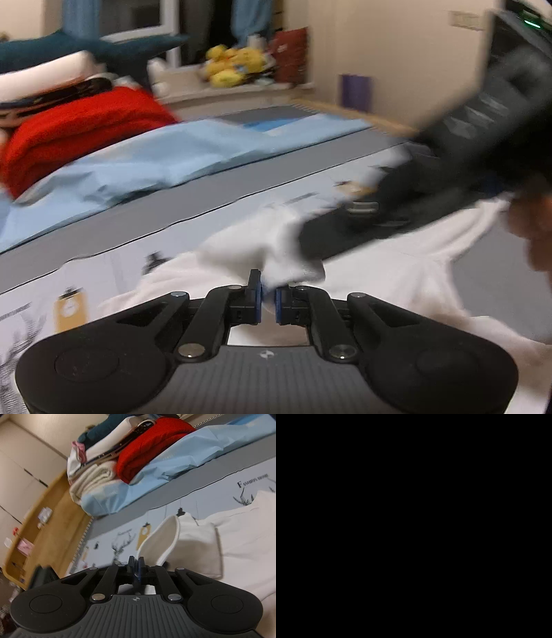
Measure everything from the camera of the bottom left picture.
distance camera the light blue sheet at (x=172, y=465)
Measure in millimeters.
Looking through the camera, the light blue sheet at (x=172, y=465) is about 571 mm away.
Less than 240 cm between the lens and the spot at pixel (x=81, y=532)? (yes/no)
Yes.
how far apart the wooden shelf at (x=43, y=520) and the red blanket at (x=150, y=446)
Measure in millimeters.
The distance of the wooden shelf at (x=43, y=520) from the red blanket at (x=150, y=446) is about 1055 mm.
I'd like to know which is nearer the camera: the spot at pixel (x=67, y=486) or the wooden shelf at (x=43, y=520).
Of the spot at pixel (x=67, y=486) and the wooden shelf at (x=43, y=520), the one in front from the camera's view is the wooden shelf at (x=43, y=520).
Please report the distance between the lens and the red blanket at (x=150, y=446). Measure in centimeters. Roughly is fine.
Seen from the camera, the red blanket at (x=150, y=446) lies at a depth of 58 cm.
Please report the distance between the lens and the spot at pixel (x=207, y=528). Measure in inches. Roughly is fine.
The spot at pixel (x=207, y=528) has a depth from the camera of 12 in.
